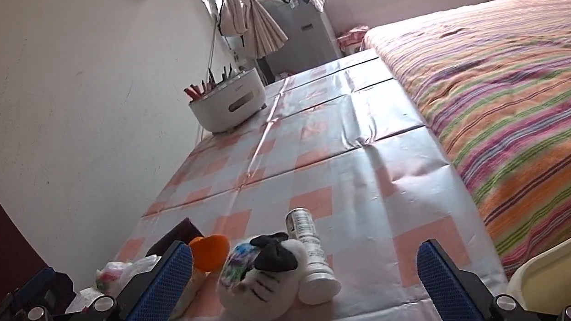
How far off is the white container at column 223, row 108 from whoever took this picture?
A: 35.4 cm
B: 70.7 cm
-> B
